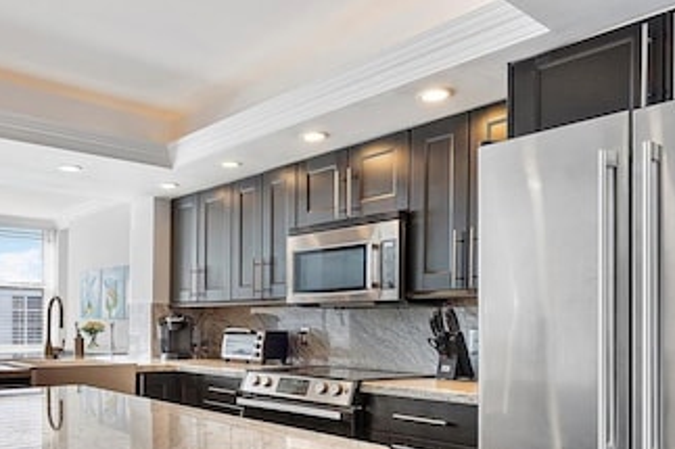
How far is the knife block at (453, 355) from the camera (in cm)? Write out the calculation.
Edge pixels: (458, 330), (458, 379)
Real span: about 23.9 cm
Apparent span = 379 - 330 = 49 px
Focal length: about 690 px
Depth = focal length * real span / apparent span = 690 * 23.9 / 49 = 336.6 cm
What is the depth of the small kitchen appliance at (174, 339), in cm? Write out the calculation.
Edge pixels: (176, 314), (176, 359)
Real span: about 32.7 cm
Apparent span = 359 - 314 = 45 px
Depth = focal length * real span / apparent span = 690 * 32.7 / 45 = 501.4 cm
